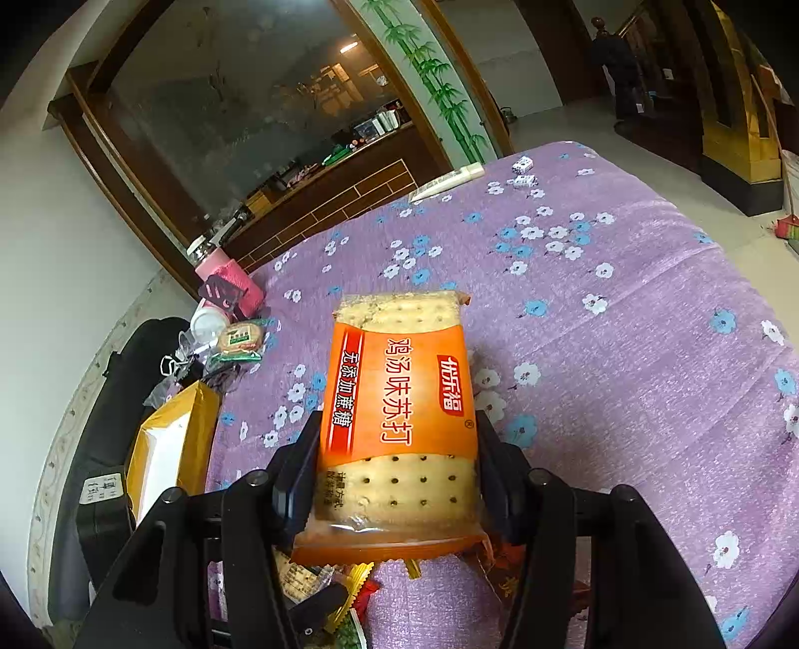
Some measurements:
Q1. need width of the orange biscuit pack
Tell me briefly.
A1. roughly 5.4 centimetres

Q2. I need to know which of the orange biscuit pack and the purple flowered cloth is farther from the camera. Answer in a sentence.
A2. The more distant is the purple flowered cloth.

